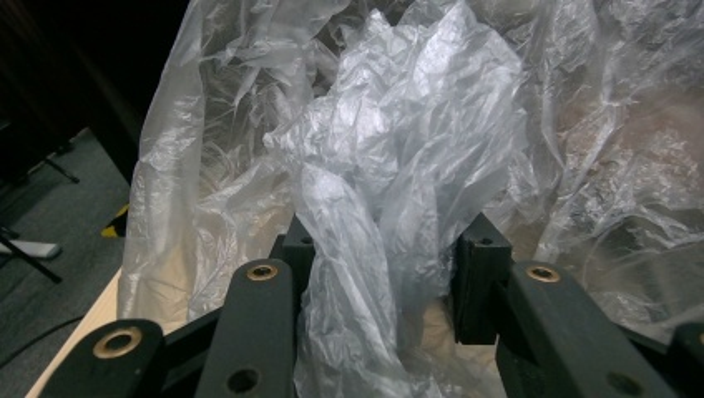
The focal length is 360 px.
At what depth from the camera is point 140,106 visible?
1.520 metres

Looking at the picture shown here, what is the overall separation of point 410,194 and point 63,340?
165.2 cm

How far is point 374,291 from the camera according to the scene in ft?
0.269

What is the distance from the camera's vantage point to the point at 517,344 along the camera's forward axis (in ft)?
0.242

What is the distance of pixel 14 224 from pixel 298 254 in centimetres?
245.4

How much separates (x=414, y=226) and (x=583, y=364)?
0.045 m

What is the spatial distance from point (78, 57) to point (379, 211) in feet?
5.697

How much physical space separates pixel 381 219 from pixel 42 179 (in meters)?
2.763

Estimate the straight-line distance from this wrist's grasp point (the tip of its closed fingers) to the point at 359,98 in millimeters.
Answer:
40

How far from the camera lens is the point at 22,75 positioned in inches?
84.12

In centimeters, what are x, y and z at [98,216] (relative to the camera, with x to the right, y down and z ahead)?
(-126.8, 8.6, 179.0)

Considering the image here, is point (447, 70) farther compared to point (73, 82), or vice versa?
point (73, 82)

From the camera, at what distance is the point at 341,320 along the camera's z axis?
0.079 m

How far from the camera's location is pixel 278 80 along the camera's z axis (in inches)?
7.34

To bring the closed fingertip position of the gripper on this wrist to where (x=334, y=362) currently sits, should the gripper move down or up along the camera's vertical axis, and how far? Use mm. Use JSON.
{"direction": "down", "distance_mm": 27}

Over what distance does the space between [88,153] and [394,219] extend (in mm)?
2806

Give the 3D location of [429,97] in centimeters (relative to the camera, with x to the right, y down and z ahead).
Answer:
(2.1, -2.8, 9.9)

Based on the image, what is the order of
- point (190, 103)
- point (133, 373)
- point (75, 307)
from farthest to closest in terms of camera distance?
1. point (75, 307)
2. point (190, 103)
3. point (133, 373)

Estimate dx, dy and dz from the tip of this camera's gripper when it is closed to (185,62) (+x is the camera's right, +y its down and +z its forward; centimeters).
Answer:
(-9.4, -7.7, 6.7)

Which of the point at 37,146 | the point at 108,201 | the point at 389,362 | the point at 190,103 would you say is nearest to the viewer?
the point at 389,362

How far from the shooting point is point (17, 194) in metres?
2.048

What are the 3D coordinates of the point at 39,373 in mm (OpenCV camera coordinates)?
(-1040, 581, 1191)

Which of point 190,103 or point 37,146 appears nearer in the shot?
point 190,103

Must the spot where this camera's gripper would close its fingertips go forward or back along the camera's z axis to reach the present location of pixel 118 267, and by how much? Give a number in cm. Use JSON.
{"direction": "forward", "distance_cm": 139.2}

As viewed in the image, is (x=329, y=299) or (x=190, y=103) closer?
(x=329, y=299)

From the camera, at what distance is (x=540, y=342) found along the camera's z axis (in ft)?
0.199

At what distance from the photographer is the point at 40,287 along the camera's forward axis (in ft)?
4.841
